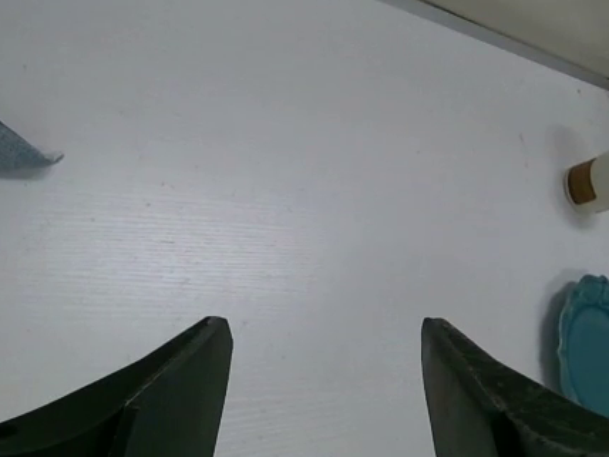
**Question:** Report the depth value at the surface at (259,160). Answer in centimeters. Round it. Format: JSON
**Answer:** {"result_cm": 46}

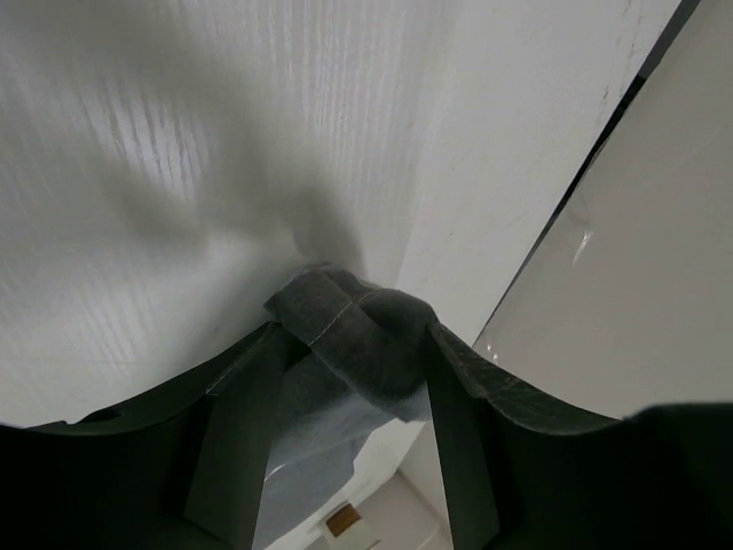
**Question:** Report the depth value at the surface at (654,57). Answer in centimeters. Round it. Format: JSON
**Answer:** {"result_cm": 30}

